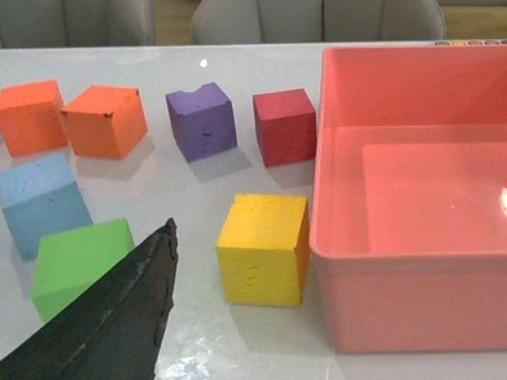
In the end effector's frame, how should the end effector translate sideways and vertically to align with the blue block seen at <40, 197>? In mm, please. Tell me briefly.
Move 255 millimeters left and 207 millimeters down.

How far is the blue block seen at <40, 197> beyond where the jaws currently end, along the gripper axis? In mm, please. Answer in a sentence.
Along the gripper's pointing direction, the blue block seen at <40, 197> lies ahead of the fingertips by 265 millimeters.

